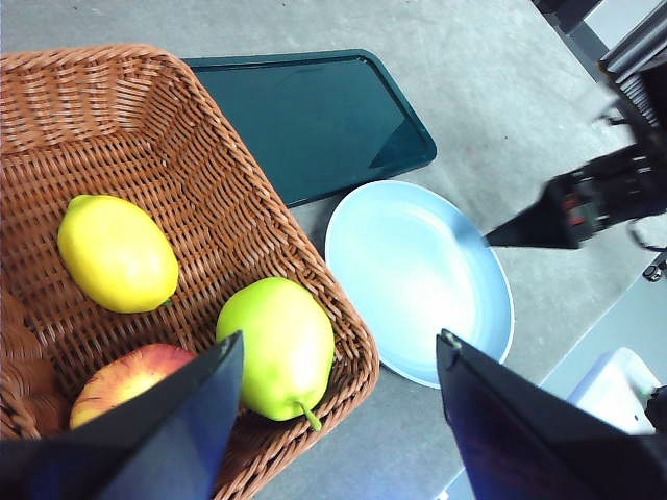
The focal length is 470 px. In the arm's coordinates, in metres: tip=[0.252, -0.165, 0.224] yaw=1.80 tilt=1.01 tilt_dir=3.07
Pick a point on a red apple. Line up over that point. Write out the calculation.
Red apple: at (125, 383)
Spot straight below the gripper: (194, 478)
Error right in the image ≈ -0.050 m
Error up in the image ≈ 0.028 m
Image right, in the arm's axes = (cos(yaw), sin(yaw)) = (cos(1.80), sin(1.80)) = (-0.227, 0.974)
Image up, in the arm's axes = (-sin(yaw), cos(yaw)) = (-0.974, -0.227)
Move = error right × image right + error up × image up = -0.050 × (-0.227, 0.974) + 0.028 × (-0.974, -0.227) = (-0.016, -0.055) m
Target = tip + move = (0.252, -0.165) + (-0.016, -0.055) = (0.236, -0.220) m
Length of the move = √((-0.016)² + (-0.055)²) = 0.057 m
Lined up before the move (within 0.02 m)? 0.057 ≥ 0.02, so no
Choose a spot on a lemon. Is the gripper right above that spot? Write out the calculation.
Lemon: at (116, 253)
Spot straight below the gripper: (194, 478)
Error right in the image ≈ -0.071 m
Error up in the image ≈ 0.101 m
Image right, in the arm's axes = (cos(yaw), sin(yaw)) = (cos(1.80), sin(1.80)) = (-0.227, 0.974)
Image up, in the arm's axes = (-sin(yaw), cos(yaw)) = (-0.974, -0.227)
Move = error right × image right + error up × image up = -0.071 × (-0.227, 0.974) + 0.101 × (-0.974, -0.227) = (-0.082, -0.092) m
Target = tip + move = (0.252, -0.165) + (-0.082, -0.092) = (0.170, -0.257) m
Length of the move = √((-0.082)² + (-0.092)²) = 0.123 m
Lined up (within 0.02 m)? 0.123 ≥ 0.02, so no
